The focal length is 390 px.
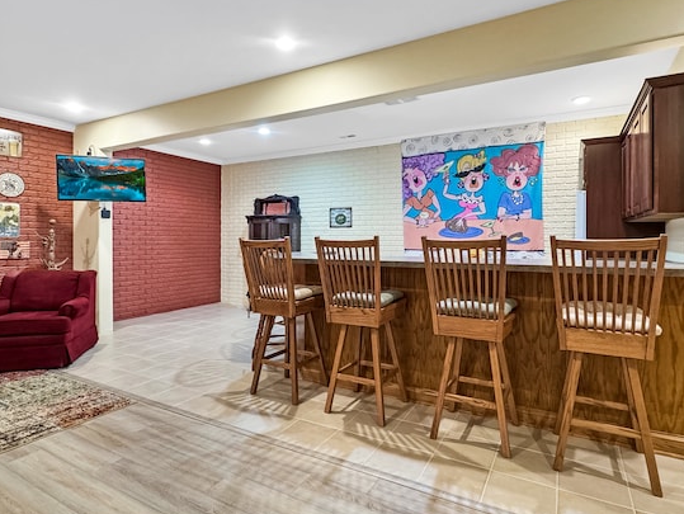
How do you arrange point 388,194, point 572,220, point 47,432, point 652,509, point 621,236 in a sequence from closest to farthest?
point 652,509 < point 47,432 < point 621,236 < point 572,220 < point 388,194

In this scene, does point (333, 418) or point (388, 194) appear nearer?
point (333, 418)

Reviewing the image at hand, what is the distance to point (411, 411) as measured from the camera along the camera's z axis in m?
2.73

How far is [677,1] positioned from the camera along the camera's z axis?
2.18 metres

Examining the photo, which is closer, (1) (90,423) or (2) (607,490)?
(2) (607,490)

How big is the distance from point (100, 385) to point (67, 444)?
1.06 m

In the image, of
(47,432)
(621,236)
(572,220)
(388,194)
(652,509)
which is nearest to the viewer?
(652,509)

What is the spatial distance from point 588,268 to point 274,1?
2.52 metres

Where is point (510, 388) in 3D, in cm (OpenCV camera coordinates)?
(108, 84, 243)

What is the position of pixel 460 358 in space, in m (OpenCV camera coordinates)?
(0.78, 0.67, 2.54)

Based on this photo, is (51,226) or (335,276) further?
(51,226)

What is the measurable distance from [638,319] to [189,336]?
4689 mm

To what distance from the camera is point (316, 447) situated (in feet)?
7.50

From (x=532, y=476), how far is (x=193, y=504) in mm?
1675

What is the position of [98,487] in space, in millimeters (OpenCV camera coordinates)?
(-1198, 1140, 1925)

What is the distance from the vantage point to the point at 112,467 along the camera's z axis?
6.89ft

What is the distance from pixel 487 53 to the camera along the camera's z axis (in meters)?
2.72

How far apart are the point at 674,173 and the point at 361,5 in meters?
2.20

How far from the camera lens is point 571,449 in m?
2.20

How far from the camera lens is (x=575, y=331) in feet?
6.47

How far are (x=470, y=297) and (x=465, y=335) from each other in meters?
0.23

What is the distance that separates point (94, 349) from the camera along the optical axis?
446cm

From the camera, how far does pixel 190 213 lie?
7240mm
